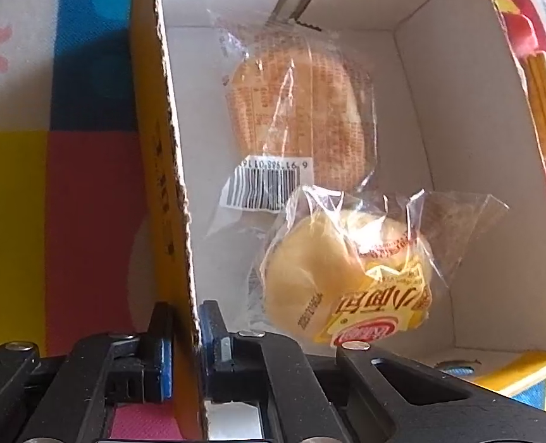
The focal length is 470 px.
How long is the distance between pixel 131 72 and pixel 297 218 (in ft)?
0.34

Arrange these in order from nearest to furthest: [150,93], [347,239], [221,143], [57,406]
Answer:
[57,406] → [150,93] → [347,239] → [221,143]

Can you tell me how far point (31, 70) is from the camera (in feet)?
0.61

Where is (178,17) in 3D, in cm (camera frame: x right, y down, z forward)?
(-3.9, -8.9, 18.8)

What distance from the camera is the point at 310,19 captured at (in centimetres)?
20.8

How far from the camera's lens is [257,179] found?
173 millimetres

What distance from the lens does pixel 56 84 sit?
188 mm

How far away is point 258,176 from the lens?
173mm

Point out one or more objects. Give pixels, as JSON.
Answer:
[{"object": "yellow box", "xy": [161, 134]}]

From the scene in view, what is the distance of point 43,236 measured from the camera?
176 millimetres

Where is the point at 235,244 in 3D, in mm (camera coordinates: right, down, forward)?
(-14, 9, 177)

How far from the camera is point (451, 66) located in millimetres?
208

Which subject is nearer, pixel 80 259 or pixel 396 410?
pixel 396 410

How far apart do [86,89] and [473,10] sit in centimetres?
18.2

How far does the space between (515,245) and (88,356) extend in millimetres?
179

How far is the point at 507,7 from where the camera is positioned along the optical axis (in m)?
0.31

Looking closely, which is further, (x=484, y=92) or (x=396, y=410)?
(x=484, y=92)

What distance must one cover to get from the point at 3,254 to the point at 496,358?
216mm
